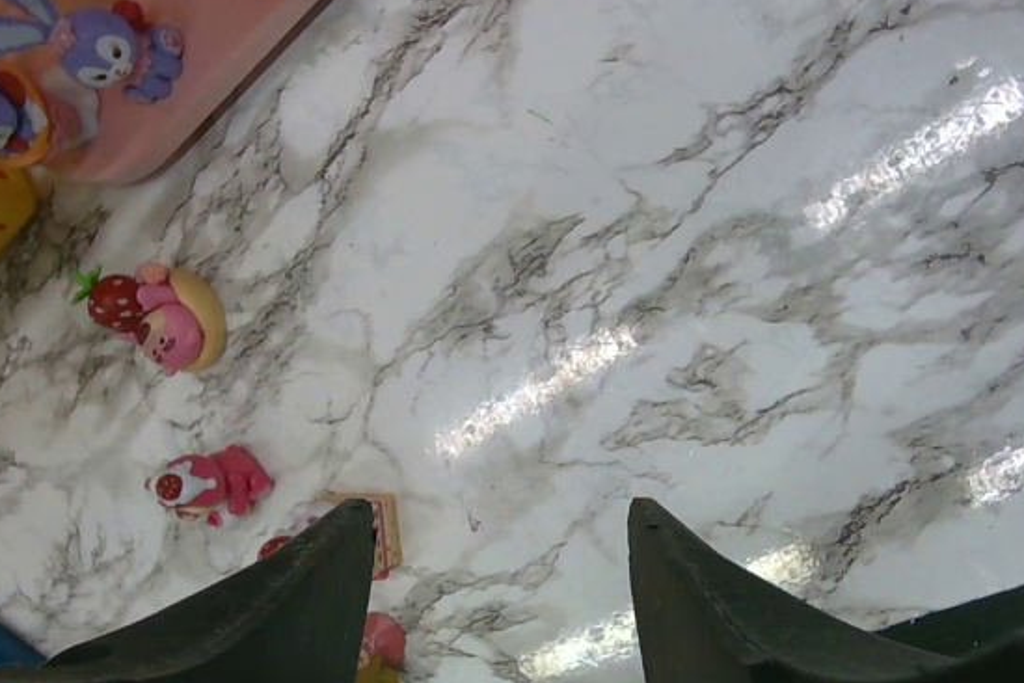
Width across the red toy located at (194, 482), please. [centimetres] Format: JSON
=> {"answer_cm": 4.9}
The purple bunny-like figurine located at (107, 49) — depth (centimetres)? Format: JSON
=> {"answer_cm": 32.9}
